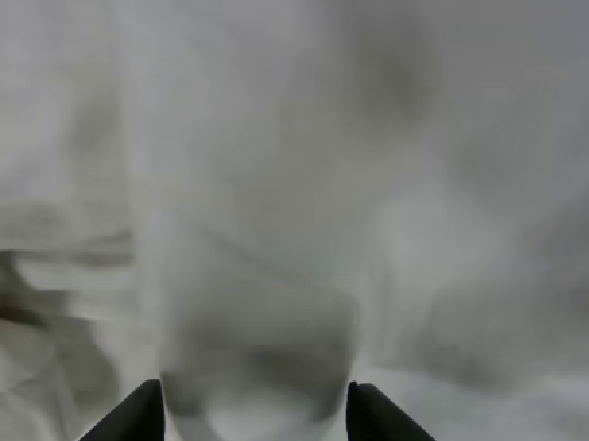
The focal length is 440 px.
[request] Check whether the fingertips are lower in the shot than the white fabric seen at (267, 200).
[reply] Yes.
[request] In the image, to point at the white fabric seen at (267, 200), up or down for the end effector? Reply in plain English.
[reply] Head up to aim at the white fabric.
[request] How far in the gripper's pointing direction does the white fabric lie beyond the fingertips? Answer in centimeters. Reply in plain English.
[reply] Something like 4.1 cm.
